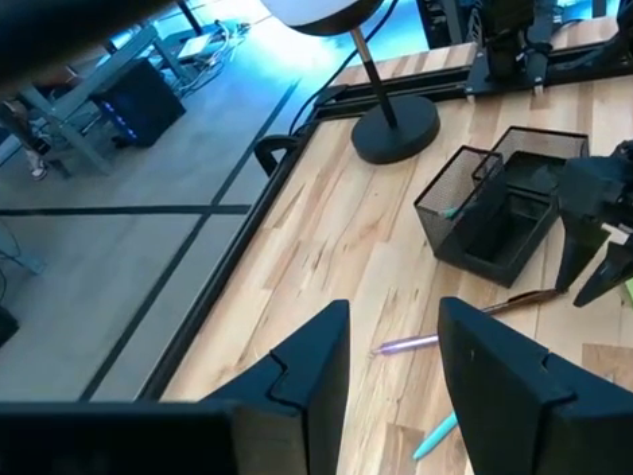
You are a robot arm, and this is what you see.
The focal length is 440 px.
gripper tip distance to the purple pen seen at (397, 346) = 39.4 centimetres
the teal pen seen at (432, 435) forward offset from the fingertips along the approach axis = 23.0 centimetres
gripper tip distance to the black organizer seen at (486, 206) = 45.0 centimetres
in-plane offset from the gripper's centerline to the teal pen seen at (432, 435) = right by 6.1 centimetres; down by 25.7 centimetres
